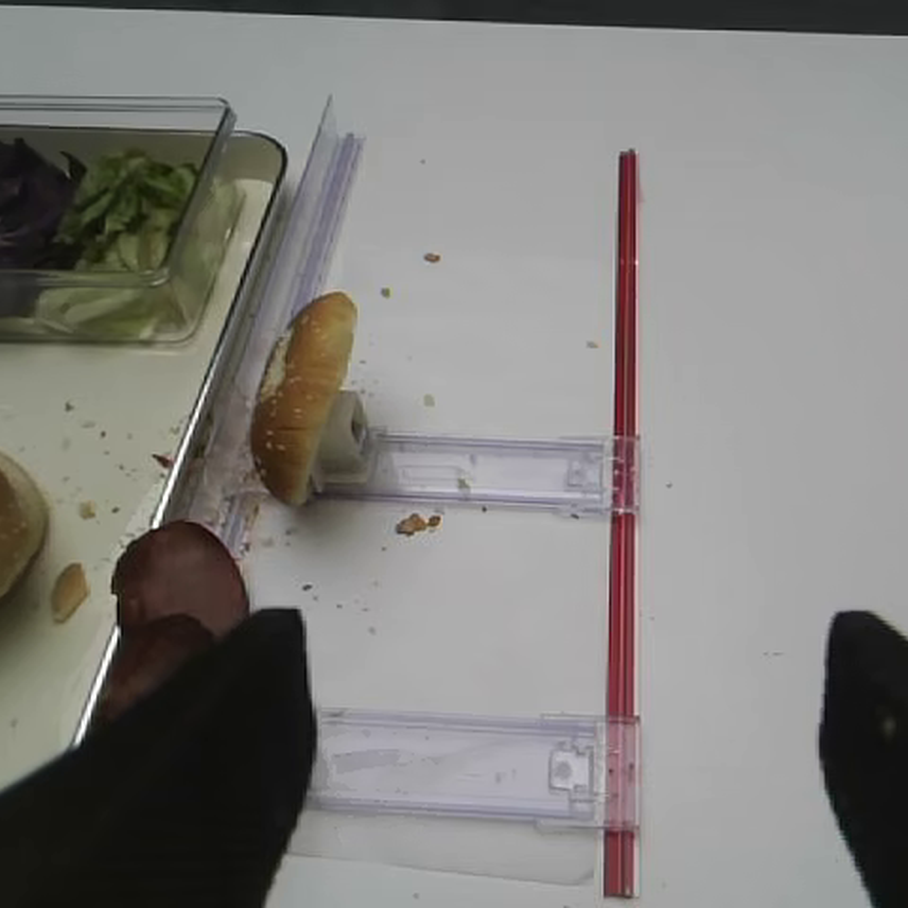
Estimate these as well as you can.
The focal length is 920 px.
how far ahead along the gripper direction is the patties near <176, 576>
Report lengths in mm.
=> Something like 193 mm.
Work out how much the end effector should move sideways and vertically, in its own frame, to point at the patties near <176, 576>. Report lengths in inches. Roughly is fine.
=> Move the gripper 5 in to the left and 4 in down.
